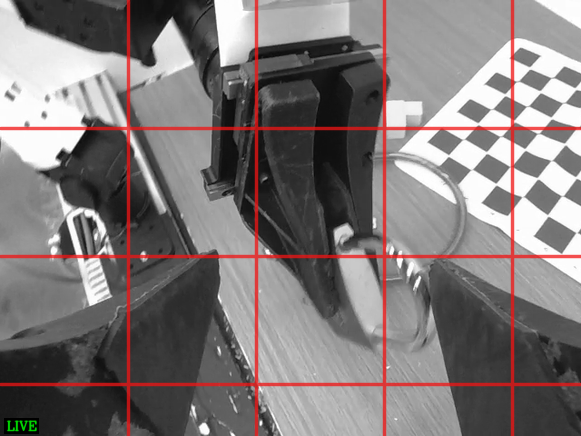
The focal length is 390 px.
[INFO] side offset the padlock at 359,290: 0.7 inches right
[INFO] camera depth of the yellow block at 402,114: 21.7 inches
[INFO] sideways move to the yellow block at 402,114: 4.2 inches right
